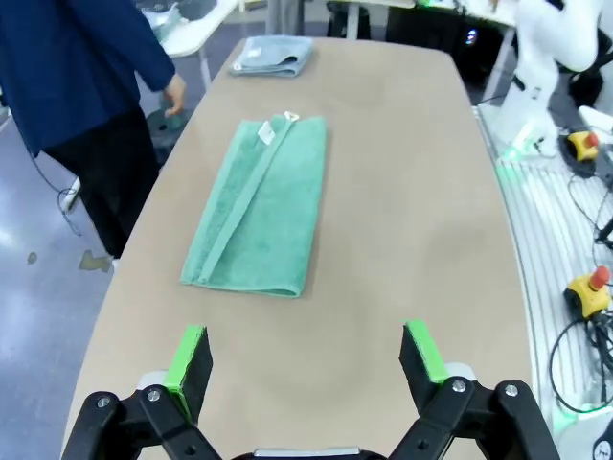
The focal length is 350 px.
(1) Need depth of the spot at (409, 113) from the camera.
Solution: I'd estimate 659 millimeters.
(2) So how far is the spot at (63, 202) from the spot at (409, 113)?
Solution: Looks like 1970 millimeters.
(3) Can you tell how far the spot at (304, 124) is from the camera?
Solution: 630 millimeters.
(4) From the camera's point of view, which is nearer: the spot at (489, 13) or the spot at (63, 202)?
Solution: The spot at (489, 13) sits closer.
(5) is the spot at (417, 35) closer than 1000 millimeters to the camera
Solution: no
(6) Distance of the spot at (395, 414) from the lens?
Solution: About 353 millimeters from the camera.
